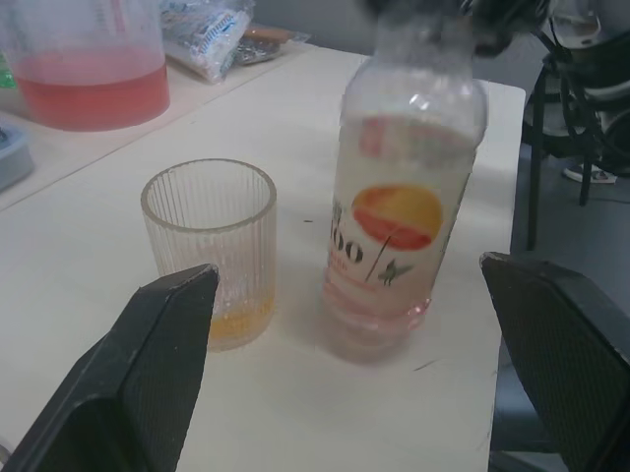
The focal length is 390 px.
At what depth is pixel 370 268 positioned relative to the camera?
0.19m

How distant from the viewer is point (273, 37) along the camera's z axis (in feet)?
2.16

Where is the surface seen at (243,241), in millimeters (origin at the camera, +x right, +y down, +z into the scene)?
(-33, 3, 183)

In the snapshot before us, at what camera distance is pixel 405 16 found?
0.470 ft

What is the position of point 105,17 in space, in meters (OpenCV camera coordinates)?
(-0.204, -0.214, 0.374)

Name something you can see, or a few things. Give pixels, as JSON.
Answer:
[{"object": "ribbed glass", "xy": [210, 251]}]

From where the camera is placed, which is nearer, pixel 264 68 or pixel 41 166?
pixel 41 166

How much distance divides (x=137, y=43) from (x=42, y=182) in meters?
0.18

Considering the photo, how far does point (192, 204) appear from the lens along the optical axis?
0.22 m

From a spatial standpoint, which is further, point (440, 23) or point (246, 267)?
point (246, 267)

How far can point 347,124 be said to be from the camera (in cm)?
16.8

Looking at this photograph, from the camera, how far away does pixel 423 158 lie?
15.7cm

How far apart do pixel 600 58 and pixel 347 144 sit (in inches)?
8.77

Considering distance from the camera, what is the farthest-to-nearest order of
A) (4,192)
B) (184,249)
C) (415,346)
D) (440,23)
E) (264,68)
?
1. (264,68)
2. (4,192)
3. (415,346)
4. (184,249)
5. (440,23)

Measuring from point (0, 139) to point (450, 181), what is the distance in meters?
0.38

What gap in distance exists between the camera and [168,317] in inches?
2.72

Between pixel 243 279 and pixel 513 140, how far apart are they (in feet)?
1.39

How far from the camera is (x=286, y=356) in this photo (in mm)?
228
